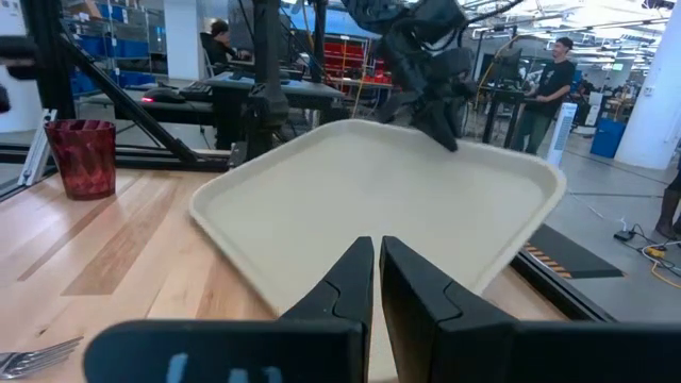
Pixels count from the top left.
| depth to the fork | 0.258 metres |
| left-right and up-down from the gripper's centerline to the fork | left by 0.255 metres and down by 0.155 metres |
